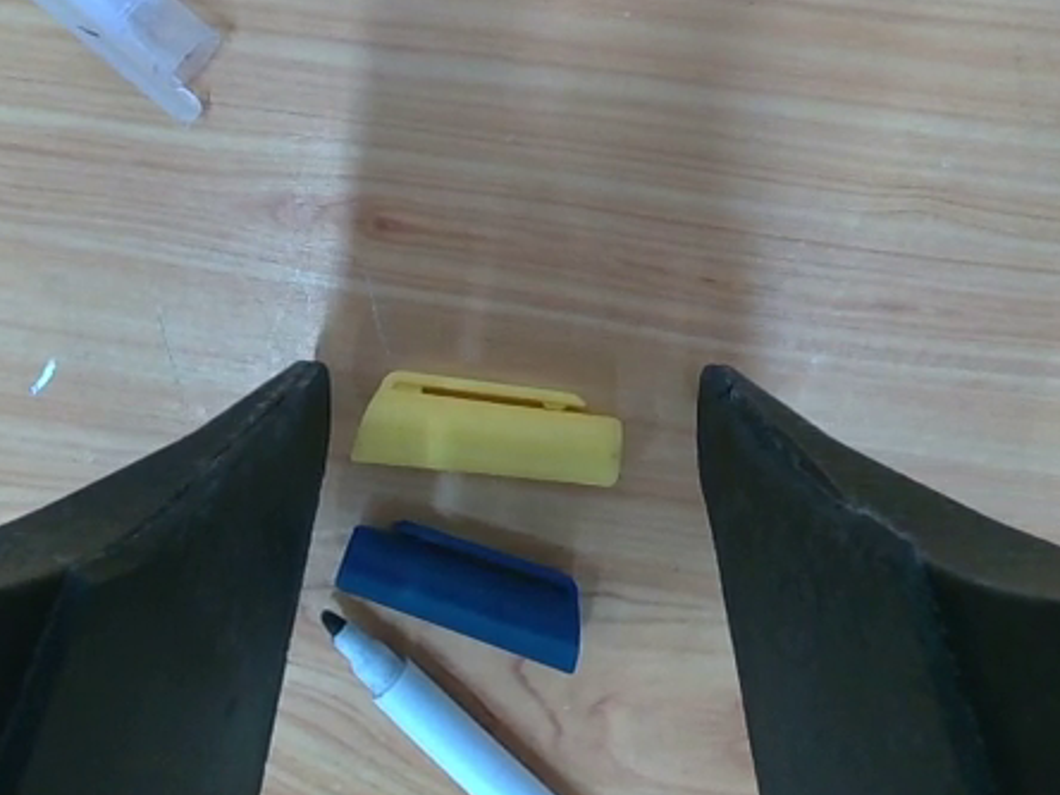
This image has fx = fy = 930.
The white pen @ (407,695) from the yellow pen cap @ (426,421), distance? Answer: Approximately 5.0 cm.
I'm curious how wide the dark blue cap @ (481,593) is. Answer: Something like 1.3 cm.
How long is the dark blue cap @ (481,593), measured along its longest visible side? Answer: Looks like 3.9 cm.
